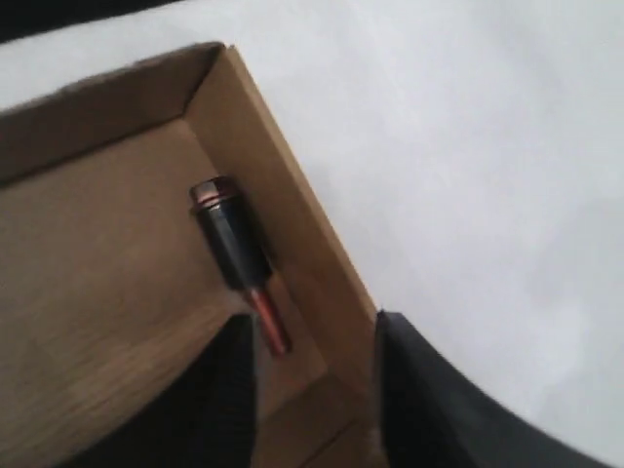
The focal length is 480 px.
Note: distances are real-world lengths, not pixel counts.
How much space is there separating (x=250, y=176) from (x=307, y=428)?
105 millimetres

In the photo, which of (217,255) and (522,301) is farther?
(522,301)

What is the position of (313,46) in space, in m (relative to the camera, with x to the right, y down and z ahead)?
(0.004, -0.086, 0.241)

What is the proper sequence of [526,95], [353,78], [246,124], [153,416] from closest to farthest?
[153,416] < [246,124] < [353,78] < [526,95]

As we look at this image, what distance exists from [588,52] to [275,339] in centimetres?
31.6

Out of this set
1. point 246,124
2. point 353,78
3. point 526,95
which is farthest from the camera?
point 526,95

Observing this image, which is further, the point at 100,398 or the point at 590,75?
the point at 590,75

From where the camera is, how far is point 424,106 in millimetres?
268

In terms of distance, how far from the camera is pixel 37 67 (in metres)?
0.181

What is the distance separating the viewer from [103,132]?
16.7 cm

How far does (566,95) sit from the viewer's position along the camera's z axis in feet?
1.077

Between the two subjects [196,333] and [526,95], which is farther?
[526,95]

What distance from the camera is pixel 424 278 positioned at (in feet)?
0.809

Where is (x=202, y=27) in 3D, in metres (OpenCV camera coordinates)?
(-0.046, -0.085, 0.216)

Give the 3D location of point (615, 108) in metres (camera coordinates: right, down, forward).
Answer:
(0.226, -0.079, 0.351)

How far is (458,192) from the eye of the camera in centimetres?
26.8

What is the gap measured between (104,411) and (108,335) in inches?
1.04

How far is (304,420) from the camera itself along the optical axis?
197 millimetres

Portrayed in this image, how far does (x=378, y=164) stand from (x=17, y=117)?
0.164 m

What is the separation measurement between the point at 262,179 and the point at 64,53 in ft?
0.308

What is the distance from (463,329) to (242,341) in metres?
0.184

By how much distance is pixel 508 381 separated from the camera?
258 millimetres

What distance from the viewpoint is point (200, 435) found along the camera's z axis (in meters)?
0.068
